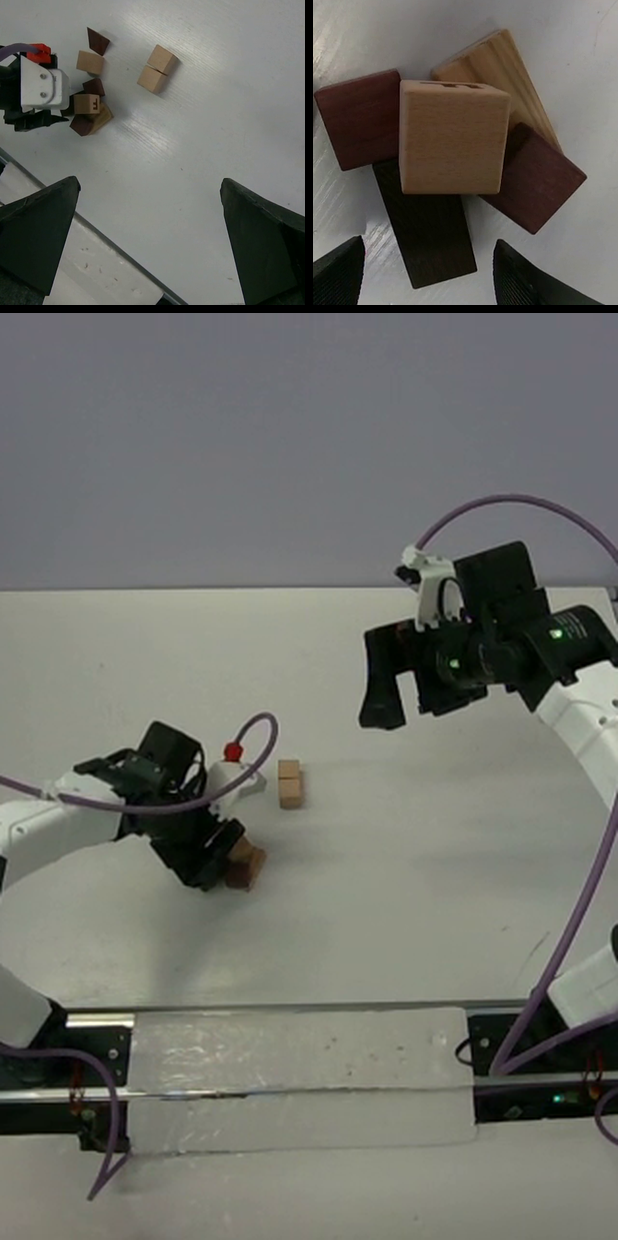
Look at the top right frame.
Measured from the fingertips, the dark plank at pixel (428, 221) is 1 centimetre away.
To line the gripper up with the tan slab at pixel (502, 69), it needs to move 3 centimetres right.
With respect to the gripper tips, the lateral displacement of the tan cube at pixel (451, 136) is 1 centimetre right.
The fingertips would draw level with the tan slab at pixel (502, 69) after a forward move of 3 centimetres.
